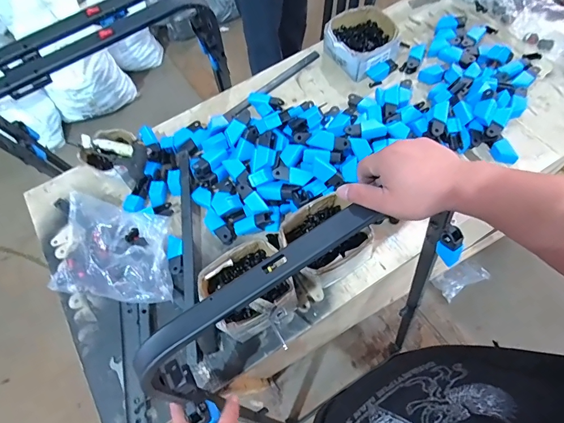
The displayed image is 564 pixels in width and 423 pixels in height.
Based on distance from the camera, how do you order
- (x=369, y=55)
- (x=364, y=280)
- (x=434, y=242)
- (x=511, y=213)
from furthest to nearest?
(x=369, y=55)
(x=364, y=280)
(x=434, y=242)
(x=511, y=213)

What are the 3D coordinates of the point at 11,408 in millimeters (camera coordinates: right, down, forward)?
(-1075, 783, 1449)

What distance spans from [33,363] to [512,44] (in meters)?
2.103

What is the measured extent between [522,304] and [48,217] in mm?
1481

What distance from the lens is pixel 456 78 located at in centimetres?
88.6

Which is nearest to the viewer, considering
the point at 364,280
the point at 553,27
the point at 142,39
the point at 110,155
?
the point at 364,280

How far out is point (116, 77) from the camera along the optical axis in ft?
6.593

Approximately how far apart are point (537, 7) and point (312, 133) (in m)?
0.826

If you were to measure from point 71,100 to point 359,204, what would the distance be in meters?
1.945

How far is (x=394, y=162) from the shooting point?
40.0cm

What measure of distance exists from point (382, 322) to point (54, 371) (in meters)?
1.402

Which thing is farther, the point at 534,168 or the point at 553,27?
the point at 553,27

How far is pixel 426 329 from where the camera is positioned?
1344 mm

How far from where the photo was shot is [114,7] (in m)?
0.689

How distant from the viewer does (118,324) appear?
71.1 cm

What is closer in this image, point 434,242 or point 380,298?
point 434,242

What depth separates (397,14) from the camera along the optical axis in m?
1.125

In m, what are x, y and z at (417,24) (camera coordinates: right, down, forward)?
(0.393, -0.545, 1.063)

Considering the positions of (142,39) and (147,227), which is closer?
(147,227)

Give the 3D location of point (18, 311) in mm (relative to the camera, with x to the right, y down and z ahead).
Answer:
(-1183, 448, 1638)

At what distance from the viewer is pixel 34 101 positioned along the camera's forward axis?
6.193 feet

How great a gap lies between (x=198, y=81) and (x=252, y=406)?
1812mm

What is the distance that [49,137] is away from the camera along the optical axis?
6.441ft
